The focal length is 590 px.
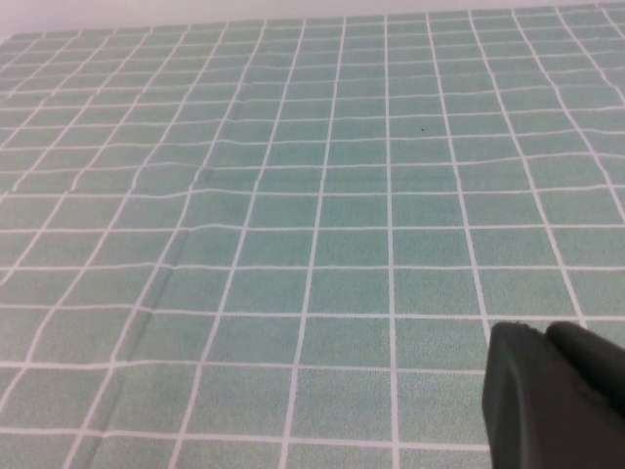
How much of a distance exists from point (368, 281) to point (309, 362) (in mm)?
62

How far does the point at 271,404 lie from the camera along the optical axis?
0.26 m

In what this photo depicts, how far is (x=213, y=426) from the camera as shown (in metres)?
0.25

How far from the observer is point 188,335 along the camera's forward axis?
29.8 cm

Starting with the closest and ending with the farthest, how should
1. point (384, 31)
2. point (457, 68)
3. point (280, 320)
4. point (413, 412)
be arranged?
1. point (413, 412)
2. point (280, 320)
3. point (457, 68)
4. point (384, 31)

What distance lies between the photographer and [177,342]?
29.4 centimetres

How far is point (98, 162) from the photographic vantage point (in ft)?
1.49

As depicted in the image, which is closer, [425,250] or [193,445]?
[193,445]

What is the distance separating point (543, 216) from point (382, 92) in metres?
0.20

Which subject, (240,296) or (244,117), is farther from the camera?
(244,117)

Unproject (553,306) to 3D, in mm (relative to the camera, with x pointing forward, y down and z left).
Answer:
(285, 31, -117)

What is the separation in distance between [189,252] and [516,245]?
0.611 ft

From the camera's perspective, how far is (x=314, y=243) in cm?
34.5

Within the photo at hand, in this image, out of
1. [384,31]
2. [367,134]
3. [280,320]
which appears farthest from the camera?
[384,31]

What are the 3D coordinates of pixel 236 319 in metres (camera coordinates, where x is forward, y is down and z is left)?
(0.302, 0.040, 0.037)

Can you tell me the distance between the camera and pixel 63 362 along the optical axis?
0.29m

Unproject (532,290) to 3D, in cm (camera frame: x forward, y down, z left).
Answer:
(29.5, 2.4, -11.1)

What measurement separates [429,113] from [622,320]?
0.23 meters

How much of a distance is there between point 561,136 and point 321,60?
9.89 inches

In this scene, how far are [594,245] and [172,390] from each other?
22.8cm

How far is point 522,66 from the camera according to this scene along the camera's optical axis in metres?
0.50

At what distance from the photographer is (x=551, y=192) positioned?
35.7 cm

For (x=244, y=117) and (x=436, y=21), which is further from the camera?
(x=436, y=21)
